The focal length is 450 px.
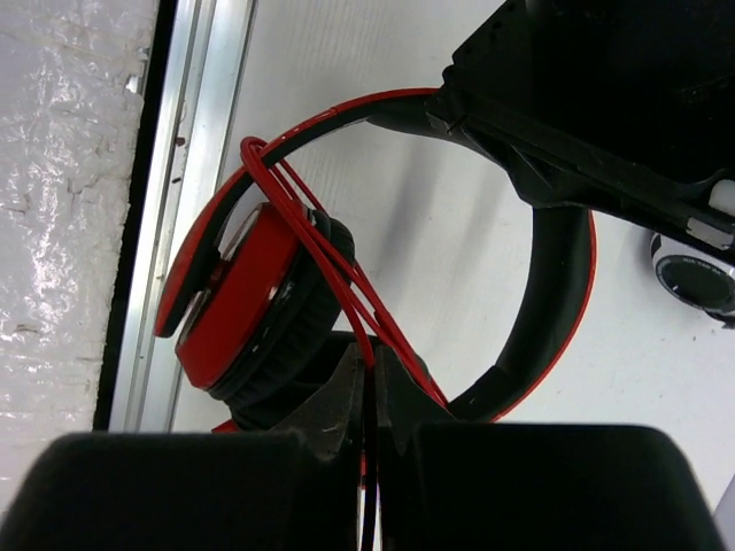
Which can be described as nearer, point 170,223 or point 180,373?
point 170,223

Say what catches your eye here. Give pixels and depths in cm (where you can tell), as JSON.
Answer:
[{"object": "red headphones", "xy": [236, 301], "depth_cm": 16.2}, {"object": "thin red cable", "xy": [308, 224]}]

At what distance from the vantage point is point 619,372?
0.45m

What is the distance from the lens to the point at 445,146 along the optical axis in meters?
0.31

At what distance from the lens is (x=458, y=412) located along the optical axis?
0.698 ft

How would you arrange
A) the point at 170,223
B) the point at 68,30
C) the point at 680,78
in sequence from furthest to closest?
the point at 170,223 > the point at 68,30 > the point at 680,78

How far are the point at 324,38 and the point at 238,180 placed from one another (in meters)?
0.14

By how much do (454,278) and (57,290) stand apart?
0.26 metres

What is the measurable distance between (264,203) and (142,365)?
18.2 cm

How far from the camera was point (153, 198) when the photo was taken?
0.26 m

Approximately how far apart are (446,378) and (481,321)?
0.06 m

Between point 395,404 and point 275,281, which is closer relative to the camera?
point 395,404

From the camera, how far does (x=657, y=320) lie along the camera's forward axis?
0.44 metres

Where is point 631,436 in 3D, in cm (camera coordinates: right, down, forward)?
(2.0, 1.2, 3.4)

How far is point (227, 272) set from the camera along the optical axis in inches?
6.58

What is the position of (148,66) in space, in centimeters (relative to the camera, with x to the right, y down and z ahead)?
(-11.8, -11.2, 23.5)

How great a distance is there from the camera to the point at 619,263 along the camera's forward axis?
0.40 m

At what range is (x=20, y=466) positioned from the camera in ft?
0.90
